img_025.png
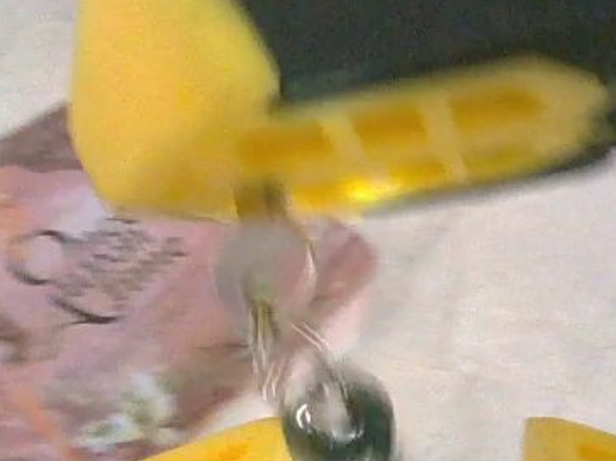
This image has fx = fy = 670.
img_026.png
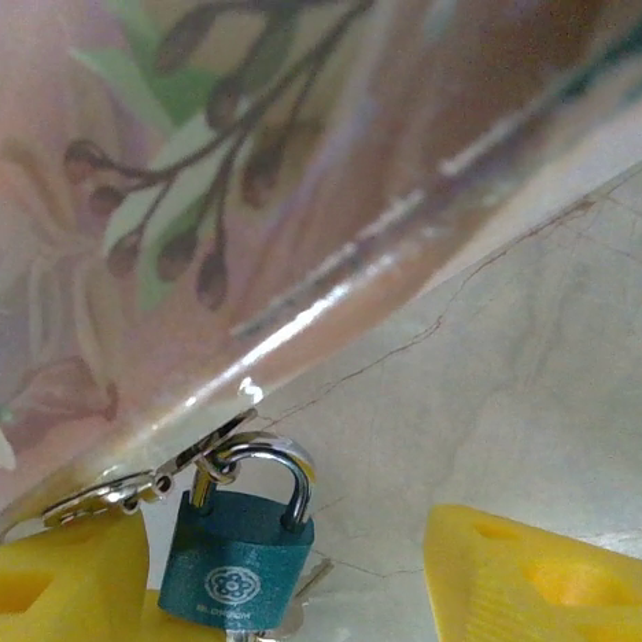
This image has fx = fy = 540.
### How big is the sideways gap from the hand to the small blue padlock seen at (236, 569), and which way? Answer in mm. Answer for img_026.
left: 8 millimetres

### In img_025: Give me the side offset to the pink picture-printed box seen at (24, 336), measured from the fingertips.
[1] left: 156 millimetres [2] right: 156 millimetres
1

